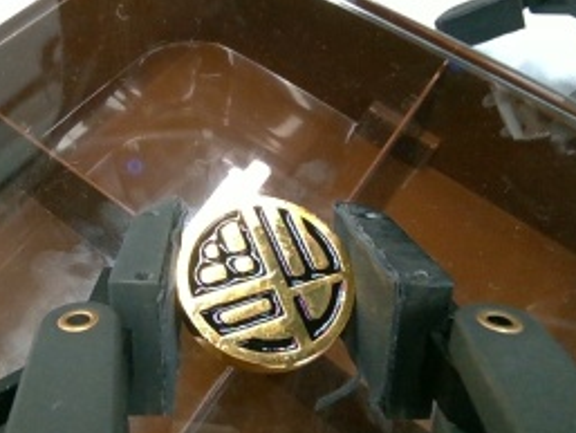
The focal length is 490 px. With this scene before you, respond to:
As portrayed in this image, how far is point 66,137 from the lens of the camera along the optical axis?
0.201m

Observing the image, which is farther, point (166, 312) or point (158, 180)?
point (158, 180)

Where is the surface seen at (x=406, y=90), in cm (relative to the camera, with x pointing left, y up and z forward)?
(-4.7, 5.1, 20.7)

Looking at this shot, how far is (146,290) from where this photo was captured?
0.072 m

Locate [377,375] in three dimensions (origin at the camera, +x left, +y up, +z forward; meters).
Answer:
(-0.014, -0.026, 0.084)

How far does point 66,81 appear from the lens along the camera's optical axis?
7.46 inches

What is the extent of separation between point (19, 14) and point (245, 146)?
105 millimetres

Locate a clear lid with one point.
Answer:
(19, 115)

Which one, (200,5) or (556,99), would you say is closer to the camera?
(556,99)

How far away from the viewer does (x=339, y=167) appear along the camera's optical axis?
0.224 metres

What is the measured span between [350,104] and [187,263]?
15.7 cm

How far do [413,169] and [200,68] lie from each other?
0.363 ft

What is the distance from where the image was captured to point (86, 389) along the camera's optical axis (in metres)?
0.054

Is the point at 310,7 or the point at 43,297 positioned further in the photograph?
the point at 310,7

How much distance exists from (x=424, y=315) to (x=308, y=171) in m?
0.146

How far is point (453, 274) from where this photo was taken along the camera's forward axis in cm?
20.9

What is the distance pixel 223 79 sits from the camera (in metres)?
0.232

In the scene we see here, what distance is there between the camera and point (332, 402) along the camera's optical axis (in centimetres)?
17.2
